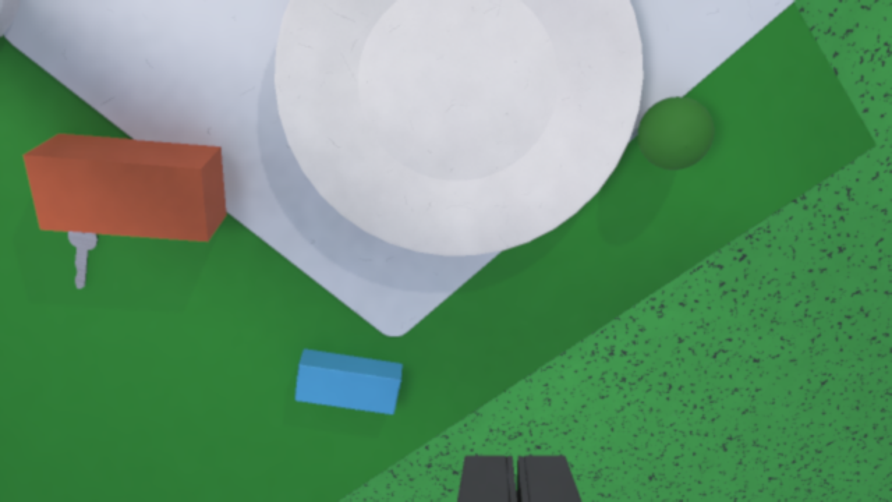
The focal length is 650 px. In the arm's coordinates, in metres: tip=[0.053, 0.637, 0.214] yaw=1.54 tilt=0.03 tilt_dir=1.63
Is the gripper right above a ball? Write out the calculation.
Ball: pixel (675, 133)
Spot straight below the gripper: (466, 99)
Error right in the picture ≈ 0.116 m
Error up in the picture ≈ -0.011 m
Picture right, in the arm's axes = (cos(yaw), sin(yaw)) = (cos(1.54), sin(1.54)) = (0.031, 1.000)
Picture up, in the arm's axes = (-sin(yaw), cos(yaw)) = (-1.000, 0.031)
Move = error right × picture right + error up × picture up = 0.116 × (0.031, 1.000) + (-0.011) × (-1.000, 0.031) = (0.015, 0.116) m
New position = tip + move = (0.053, 0.637) + (0.015, 0.116) = (0.068, 0.753) m
Distance to move = √(0.015² + 0.116²) = 0.117 m
Lined up (within 0.02 m)? 0.117 ≥ 0.02, so no
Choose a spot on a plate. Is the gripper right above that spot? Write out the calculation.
Plate: pixel (457, 112)
Spot straight below the gripper: (466, 99)
Error right in the picture ≈ -0.005 m
Error up in the picture ≈ -0.007 m
Picture right, in the arm's axes = (cos(yaw), sin(yaw)) = (cos(1.54), sin(1.54)) = (0.031, 1.000)
Picture up, in the arm's axes = (-sin(yaw), cos(yaw)) = (-1.000, 0.031)
Move = error right × picture right + error up × picture up = -0.005 × (0.031, 1.000) + (-0.007) × (-1.000, 0.031) = (0.007, -0.005) m
New position = tip + move = (0.053, 0.637) + (0.007, -0.005) = (0.060, 0.632) m
Distance to move = √(0.007² + (-0.005)²) = 0.009 m
Lined up (within 0.02 m)? 0.009 < 0.02, so yes
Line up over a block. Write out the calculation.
Block: pixel (127, 187)
Spot straight below the gripper: (466, 99)
Error right in the picture ≈ -0.199 m
Error up in the picture ≈ -0.038 m
Picture right, in the arm's axes = (cos(yaw), sin(yaw)) = (cos(1.54), sin(1.54)) = (0.031, 1.000)
Picture up, in the arm's axes = (-sin(yaw), cos(yaw)) = (-1.000, 0.031)
Move = error right × picture right + error up × picture up = -0.199 × (0.031, 1.000) + (-0.038) × (-1.000, 0.031) = (0.032, -0.200) m
New position = tip + move = (0.053, 0.637) + (0.032, -0.200) = (0.085, 0.437) m
Distance to move = √(0.032² + (-0.200)²) = 0.203 m
Lined up before the move (within 0.02 m)? 0.203 ≥ 0.02, so no
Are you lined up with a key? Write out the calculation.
Key: pixel (82, 251)
Spot straight below the gripper: (466, 99)
Error right in the picture ≈ -0.261 m
Error up in the picture ≈ -0.100 m
Picture right, in the arm's axes = (cos(yaw), sin(yaw)) = (cos(1.54), sin(1.54)) = (0.031, 1.000)
Picture up, in the arm's axes = (-sin(yaw), cos(yaw)) = (-1.000, 0.031)
Move = error right × picture right + error up × picture up = -0.261 × (0.031, 1.000) + (-0.100) × (-1.000, 0.031) = (0.092, -0.264) m
New position = tip + move = (0.053, 0.637) + (0.092, -0.264) = (0.145, 0.373) m
Distance to move = √(0.092² + (-0.264)²) = 0.280 m
Lined up (within 0.02 m)? 0.280 ≥ 0.02, so no
